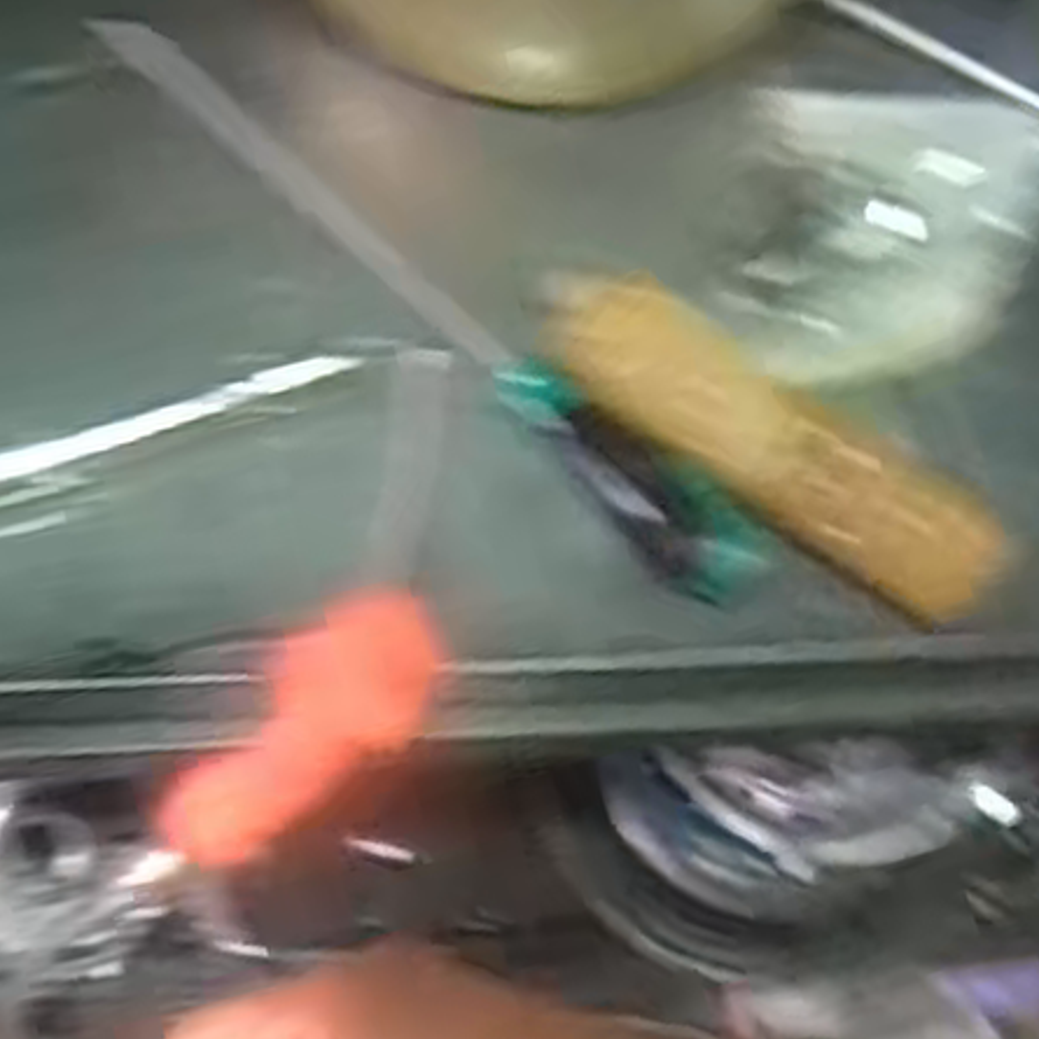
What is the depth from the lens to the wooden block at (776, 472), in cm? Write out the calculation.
Opposite edges: (551, 297), (993, 593)
Physical size across the line of sight ≈ 19.2 cm
Size in pixels = √((993 − 551)² + (593 − 297)²) = 532 px
Focal length ≈ 1730 px
Depth = focal length × physical size / size in pixels = 1730 × 19.2 / 532 = 62.4 cm
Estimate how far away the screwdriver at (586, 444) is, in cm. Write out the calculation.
Opposite edges: (146, 25), (745, 594)
Physical size across the line of sight ≈ 31.0 cm
Size in pixels = √((745 − 146)² + (594 − 25)²) = 826 px
Depth = focal length × physical size / size in pixels = 1730 × 31.0 / 826 = 64.9 cm
